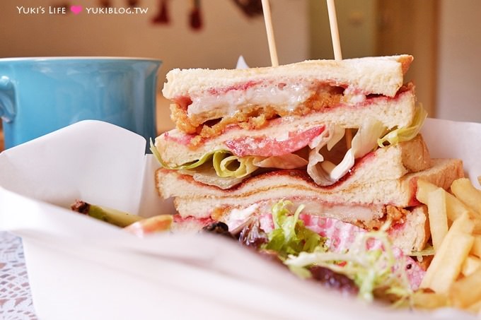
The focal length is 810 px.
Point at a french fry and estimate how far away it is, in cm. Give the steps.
Position in the image: (450, 256)
Edge pixels: (433, 289), (468, 216)
Size in the image = √((468 − 433)² + (289 − 216)²) = 81 px
Actual size ≈ 3.0 cm
Distance from the camera = focal length × actual size / size in the image = 810 × 3.0 / 81 = 30.0 cm
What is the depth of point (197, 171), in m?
0.39
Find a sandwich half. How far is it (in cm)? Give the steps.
Position in the image: (300, 144)
Edge pixels: (158, 138), (461, 163)
Size in the image = √((461 − 158)² + (163 − 138)²) = 304 px
Actual size ≈ 13.8 cm
Distance from the camera = focal length × actual size / size in the image = 810 × 13.8 / 304 = 36.8 cm
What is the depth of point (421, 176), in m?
0.36
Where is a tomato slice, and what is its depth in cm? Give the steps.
Position in the image: (273, 143)
Edge pixels: (229, 150), (324, 129)
Size in the image = √((324 − 229)² + (150 − 129)²) = 97 px
Actual size ≈ 4.4 cm
Distance from the camera = focal length × actual size / size in the image = 810 × 4.4 / 97 = 36.7 cm
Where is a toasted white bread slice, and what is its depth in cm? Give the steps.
Position in the image: (305, 193)
Edge pixels: (160, 195), (462, 176)
Size in the image = √((462 − 160)² + (195 − 176)²) = 303 px
Actual size ≈ 13.9 cm
Distance from the camera = focal length × actual size / size in the image = 810 × 13.9 / 303 = 37.2 cm
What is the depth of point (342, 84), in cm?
35.9
